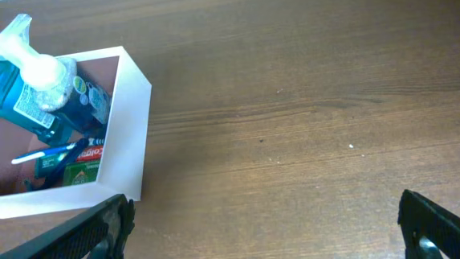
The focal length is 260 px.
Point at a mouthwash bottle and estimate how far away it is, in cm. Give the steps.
Location: (70, 97)
Opposite edges: (35, 101), (75, 61)
Span in the image = √((75 - 35)² + (101 - 61)²) = 57 px
True span ≈ 6.8 cm
Distance from the camera = focal length · true span / span in the image = 260 · 6.8 / 57 = 31.0 cm
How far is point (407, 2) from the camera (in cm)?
47.7
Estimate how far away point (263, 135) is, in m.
0.373
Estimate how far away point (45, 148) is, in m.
0.399
